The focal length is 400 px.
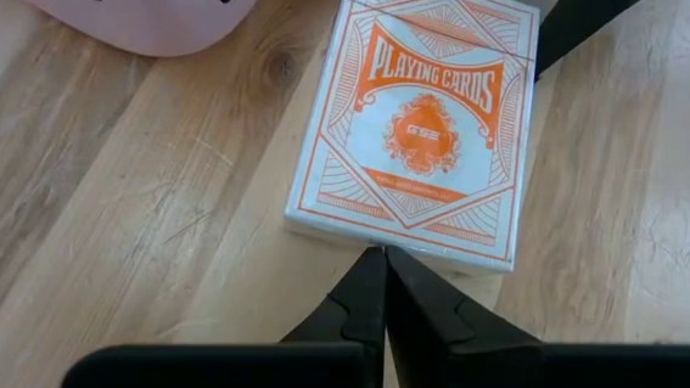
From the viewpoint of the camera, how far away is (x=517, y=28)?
12.9cm

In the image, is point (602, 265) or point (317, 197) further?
point (602, 265)

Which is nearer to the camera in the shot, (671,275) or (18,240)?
(18,240)

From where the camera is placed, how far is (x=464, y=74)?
0.122m

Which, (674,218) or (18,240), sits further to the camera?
(674,218)

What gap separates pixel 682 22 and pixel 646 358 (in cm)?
20.7

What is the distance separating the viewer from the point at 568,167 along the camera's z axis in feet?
0.473

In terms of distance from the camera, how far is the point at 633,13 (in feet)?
0.554

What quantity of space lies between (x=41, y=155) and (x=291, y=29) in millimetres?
86

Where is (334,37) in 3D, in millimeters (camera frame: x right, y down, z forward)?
(-3, -47, 119)

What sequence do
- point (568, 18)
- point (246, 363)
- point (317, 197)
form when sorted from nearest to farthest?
point (246, 363) → point (317, 197) → point (568, 18)

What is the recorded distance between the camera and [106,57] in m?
0.124

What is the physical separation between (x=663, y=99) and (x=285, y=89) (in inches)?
6.12

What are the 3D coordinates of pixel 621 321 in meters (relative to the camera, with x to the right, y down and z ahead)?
(0.096, 0.044, 0.133)

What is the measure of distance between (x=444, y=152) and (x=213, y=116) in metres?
0.073

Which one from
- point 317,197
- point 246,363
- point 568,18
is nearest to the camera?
point 246,363

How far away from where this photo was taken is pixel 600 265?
0.137 metres

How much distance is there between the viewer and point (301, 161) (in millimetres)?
108

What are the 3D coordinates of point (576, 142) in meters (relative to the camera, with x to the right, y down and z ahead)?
(0.088, -0.019, 0.147)

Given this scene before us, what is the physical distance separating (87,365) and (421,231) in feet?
0.282

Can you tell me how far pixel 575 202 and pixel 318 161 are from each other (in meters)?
0.097

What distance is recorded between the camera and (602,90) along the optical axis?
0.156 meters

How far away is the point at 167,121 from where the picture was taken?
0.402 feet
